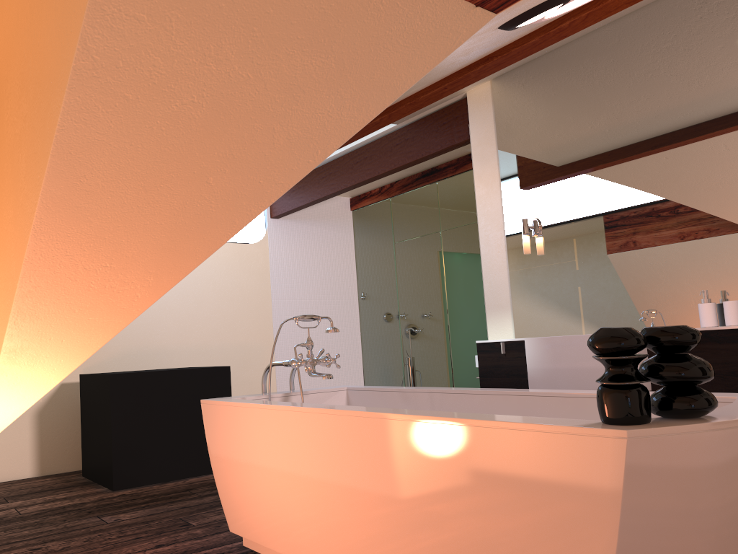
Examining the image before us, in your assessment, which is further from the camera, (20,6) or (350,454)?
(350,454)

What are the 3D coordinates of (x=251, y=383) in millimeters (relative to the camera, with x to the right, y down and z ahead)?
(-1126, 772, 6103)

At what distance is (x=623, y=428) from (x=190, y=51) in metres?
1.13

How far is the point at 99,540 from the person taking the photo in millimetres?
3079

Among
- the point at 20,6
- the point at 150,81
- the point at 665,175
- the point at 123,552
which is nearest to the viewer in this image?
the point at 150,81

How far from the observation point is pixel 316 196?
576 cm

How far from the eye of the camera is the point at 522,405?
2.33 m

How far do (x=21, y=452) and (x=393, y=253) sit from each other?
3710 mm

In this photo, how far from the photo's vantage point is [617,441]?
1.28 m

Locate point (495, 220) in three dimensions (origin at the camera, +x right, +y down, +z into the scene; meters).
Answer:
(0.81, -0.52, 4.08)

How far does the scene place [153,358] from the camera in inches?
219

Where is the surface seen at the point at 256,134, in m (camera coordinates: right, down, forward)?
(-0.25, -0.38, 1.44)

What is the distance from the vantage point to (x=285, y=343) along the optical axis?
20.9ft

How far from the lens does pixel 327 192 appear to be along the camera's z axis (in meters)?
5.62

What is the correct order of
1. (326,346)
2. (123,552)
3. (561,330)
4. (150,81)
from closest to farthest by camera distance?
1. (150,81)
2. (123,552)
3. (561,330)
4. (326,346)

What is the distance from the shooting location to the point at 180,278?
179cm

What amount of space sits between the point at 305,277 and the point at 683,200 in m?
4.12

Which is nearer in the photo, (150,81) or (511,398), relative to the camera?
(150,81)

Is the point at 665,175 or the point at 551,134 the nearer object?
the point at 665,175

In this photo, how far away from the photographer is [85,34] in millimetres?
1113

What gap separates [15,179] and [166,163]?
1.54ft

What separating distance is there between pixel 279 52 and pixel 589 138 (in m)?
2.69

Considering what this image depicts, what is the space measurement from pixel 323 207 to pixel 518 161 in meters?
3.25
